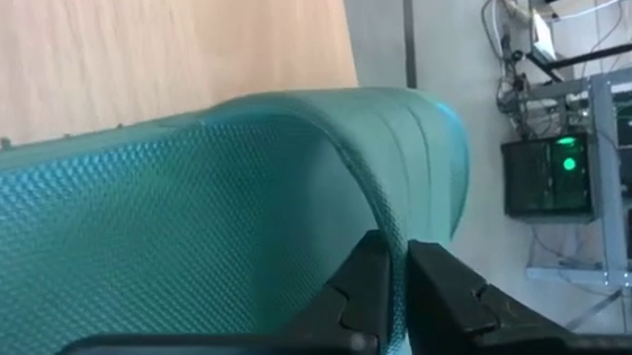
What's the distance to the surface at (199, 34) from the camera position (meters)? Format: JSON
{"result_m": 0.16}
the surface at (373, 324) or the surface at (594, 132) nearer to camera
Format: JSON
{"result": "surface at (373, 324)"}
Judging from the image, how far is the surface at (472, 71) from the surface at (618, 140) (meters)? Format: JSON
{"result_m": 0.96}
Depth reading at the surface at (618, 140) (meters)? Format: JSON
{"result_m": 2.34}
Distance, the surface at (373, 324) to the surface at (529, 292) (meters)? Format: JSON
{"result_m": 3.06}
If I'm looking through this camera, how far away is the surface at (472, 71) (meters)? Format: JSON
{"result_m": 2.39}
quick q: the surface at (521, 8) under 1.3 m from the cam? Format: JSON
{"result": false}
